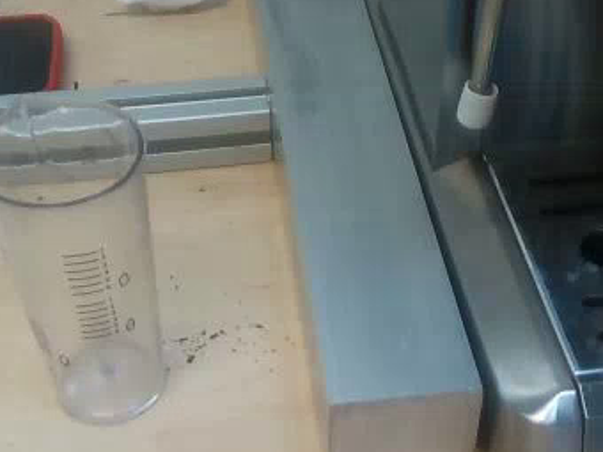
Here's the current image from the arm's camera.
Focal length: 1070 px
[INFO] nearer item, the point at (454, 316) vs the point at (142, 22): The point at (454, 316).
